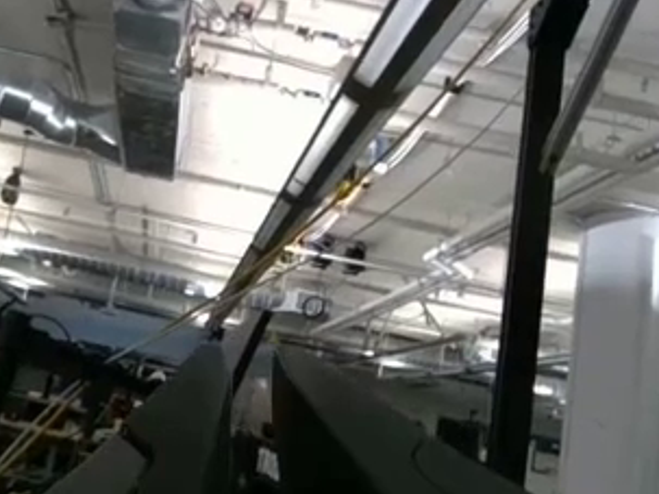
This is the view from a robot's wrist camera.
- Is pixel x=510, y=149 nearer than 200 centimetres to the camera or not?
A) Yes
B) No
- B) No
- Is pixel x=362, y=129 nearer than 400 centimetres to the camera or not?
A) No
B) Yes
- B) Yes
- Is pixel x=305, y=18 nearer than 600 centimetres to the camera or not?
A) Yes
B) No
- A) Yes
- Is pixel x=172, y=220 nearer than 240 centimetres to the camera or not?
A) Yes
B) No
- B) No
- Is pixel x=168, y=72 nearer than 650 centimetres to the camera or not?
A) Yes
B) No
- A) Yes
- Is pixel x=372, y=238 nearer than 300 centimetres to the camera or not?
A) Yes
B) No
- B) No
